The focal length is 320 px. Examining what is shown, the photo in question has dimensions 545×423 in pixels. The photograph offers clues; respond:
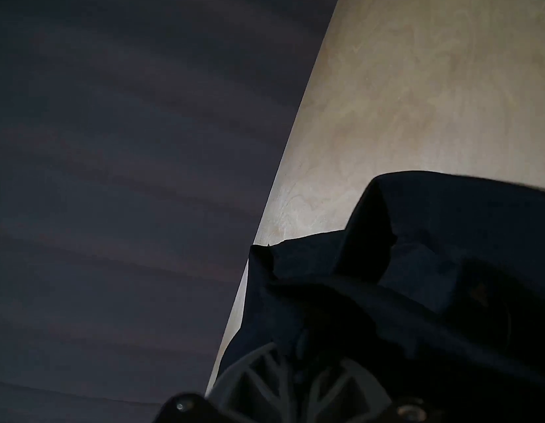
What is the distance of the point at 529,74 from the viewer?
139 millimetres

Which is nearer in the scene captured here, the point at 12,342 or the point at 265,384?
the point at 265,384

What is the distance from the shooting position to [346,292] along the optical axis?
0.120 meters

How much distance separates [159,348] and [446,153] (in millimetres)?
1029

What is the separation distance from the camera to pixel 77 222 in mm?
827

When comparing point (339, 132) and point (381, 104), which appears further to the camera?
point (339, 132)

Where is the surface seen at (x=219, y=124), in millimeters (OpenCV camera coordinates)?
(-142, -230, 871)

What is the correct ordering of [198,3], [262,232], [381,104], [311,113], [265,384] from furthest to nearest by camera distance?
[198,3] → [262,232] → [311,113] → [381,104] → [265,384]

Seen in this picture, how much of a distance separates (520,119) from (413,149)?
0.069m

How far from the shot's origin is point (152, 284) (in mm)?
925

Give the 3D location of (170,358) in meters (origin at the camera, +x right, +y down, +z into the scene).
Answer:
(-0.335, 0.467, 0.989)

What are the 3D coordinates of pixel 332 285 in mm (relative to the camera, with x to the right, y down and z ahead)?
(23, 28, 123)

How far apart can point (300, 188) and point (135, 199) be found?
25.74 inches

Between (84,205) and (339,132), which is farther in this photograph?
(84,205)

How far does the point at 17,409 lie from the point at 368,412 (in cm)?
127.7

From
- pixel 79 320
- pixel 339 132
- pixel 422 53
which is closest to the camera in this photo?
pixel 422 53

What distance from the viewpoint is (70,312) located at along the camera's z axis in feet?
2.852

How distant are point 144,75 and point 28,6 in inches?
13.04

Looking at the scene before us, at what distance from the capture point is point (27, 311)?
831 mm

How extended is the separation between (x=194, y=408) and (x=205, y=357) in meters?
1.071

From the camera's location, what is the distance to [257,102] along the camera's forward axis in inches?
34.89

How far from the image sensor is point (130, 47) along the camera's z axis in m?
0.761

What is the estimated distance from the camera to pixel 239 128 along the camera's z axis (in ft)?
2.921
